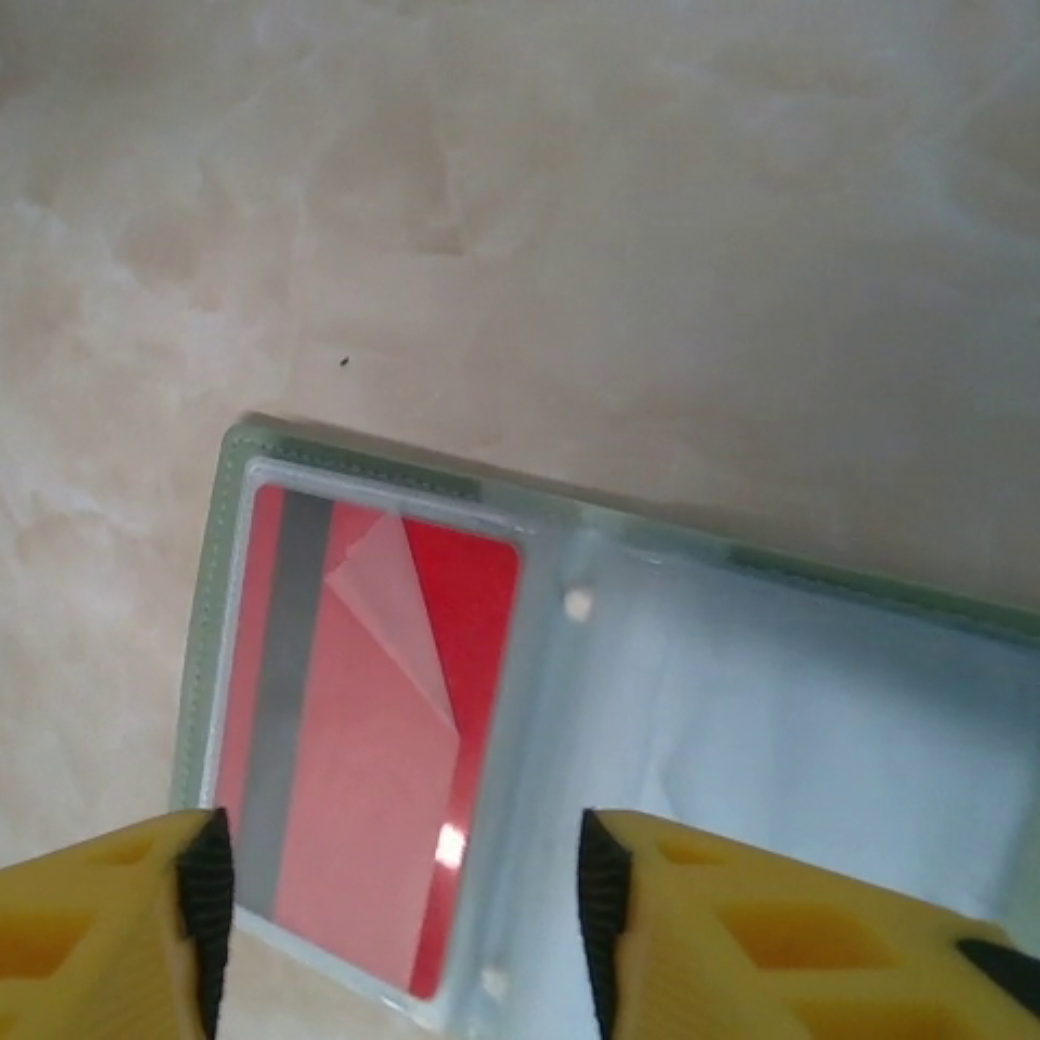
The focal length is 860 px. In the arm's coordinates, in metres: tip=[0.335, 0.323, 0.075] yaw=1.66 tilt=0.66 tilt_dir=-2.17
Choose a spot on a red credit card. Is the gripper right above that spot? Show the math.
Red credit card: pixel (373, 616)
Going straight down, the gripper lands at: (570, 731)
Error right in the picture ≈ -0.036 m
Error up in the picture ≈ 0.016 m
Picture right, in the arm's axes = (cos(yaw), sin(yaw)) = (cos(1.66), sin(1.66)) = (-0.089, 0.996)
Picture up, in the arm's axes = (-sin(yaw), cos(yaw)) = (-0.996, -0.089)
Move = error right · picture right + error up · picture up = -0.036 · (-0.089, 0.996) + 0.016 · (-0.996, -0.089) = (-0.013, -0.037) m
New position = tip + move = (0.335, 0.323) + (-0.013, -0.037) = (0.322, 0.286) m
Distance to move = √((-0.013)² + (-0.037)²) = 0.039 m
Lined up (within 0.02 m)? 0.039 ≥ 0.02, so no
